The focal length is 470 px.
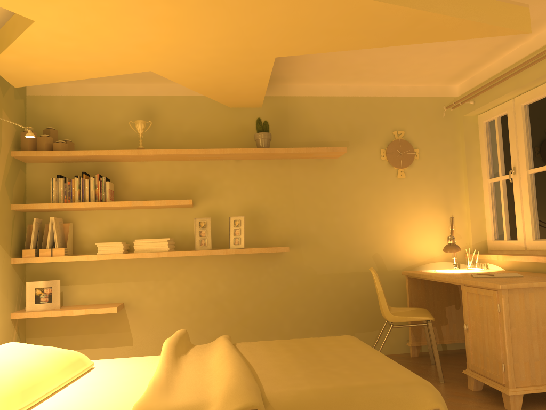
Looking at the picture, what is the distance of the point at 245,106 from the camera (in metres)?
3.95

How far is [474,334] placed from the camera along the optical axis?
3031mm

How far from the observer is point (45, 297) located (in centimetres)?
358

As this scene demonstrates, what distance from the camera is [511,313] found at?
2.76m

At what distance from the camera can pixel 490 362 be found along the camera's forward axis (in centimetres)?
287

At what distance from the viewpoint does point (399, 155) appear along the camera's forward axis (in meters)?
4.27

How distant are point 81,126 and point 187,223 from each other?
1.19m

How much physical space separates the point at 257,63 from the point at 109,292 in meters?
2.19

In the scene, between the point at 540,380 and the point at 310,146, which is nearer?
the point at 540,380

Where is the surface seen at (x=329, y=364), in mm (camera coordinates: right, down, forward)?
(267, 758, 2244)

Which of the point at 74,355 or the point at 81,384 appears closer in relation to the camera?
the point at 81,384

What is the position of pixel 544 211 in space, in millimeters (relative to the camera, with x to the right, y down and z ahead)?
(2043, 50, 3557)

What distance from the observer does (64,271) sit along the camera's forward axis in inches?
150

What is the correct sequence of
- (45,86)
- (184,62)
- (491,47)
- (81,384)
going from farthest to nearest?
(45,86)
(491,47)
(184,62)
(81,384)

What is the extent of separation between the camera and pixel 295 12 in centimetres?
236

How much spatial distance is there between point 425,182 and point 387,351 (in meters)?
1.54

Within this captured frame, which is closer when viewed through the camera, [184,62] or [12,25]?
[12,25]

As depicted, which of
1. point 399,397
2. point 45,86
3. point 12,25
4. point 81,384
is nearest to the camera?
point 399,397

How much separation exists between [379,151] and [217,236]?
164cm

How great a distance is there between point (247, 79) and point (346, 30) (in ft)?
3.01

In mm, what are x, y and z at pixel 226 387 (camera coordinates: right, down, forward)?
(-176, 696, 1808)

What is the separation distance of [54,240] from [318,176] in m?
2.21

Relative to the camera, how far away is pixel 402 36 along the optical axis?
8.86 ft
